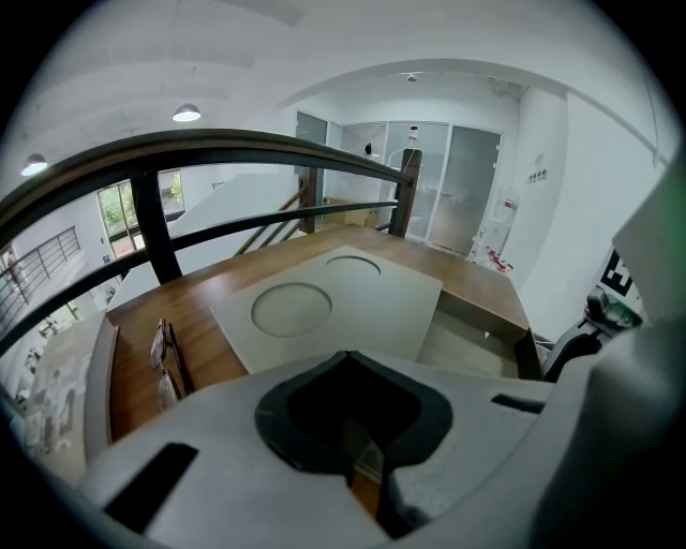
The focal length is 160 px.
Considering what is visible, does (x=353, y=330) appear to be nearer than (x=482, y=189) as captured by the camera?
Yes

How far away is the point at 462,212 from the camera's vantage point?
270.2 centimetres

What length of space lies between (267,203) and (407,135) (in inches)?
122.70

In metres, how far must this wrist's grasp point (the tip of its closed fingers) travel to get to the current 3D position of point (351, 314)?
0.05

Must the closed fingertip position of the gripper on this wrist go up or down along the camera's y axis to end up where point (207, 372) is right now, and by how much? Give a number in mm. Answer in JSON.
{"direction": "down", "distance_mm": 53}

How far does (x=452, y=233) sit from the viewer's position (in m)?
2.96

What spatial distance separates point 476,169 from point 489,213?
864 mm

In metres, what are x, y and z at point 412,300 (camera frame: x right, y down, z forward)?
(0.081, 0.035, 0.190)

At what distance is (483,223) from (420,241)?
137.1 cm

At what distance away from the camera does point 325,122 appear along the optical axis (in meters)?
3.02

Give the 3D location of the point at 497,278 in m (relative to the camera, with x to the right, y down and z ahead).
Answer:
(0.431, 0.016, 0.363)

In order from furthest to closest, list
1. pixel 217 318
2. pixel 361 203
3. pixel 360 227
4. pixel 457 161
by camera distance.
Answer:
1. pixel 457 161
2. pixel 361 203
3. pixel 360 227
4. pixel 217 318

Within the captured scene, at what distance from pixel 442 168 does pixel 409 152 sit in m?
2.09

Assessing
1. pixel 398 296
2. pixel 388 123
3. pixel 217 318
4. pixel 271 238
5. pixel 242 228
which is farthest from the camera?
pixel 388 123

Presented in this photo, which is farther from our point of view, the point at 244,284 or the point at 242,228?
the point at 242,228

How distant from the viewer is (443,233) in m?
3.09

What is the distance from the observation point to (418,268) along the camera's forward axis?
1.231 feet

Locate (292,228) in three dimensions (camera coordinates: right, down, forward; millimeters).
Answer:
(-827, -668, 2357)

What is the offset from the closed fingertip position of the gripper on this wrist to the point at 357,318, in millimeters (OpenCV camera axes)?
(3, -7, 50)

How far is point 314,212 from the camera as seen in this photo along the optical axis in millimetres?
607

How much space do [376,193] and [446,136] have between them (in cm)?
190.1

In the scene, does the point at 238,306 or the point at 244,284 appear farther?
the point at 244,284

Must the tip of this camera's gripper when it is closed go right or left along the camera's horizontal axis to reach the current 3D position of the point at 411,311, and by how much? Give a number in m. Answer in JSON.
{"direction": "right", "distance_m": 0.065}

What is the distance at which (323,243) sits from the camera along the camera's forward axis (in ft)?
1.47

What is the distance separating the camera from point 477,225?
8.533ft

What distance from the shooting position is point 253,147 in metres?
0.31

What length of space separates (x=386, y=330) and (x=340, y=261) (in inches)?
5.63
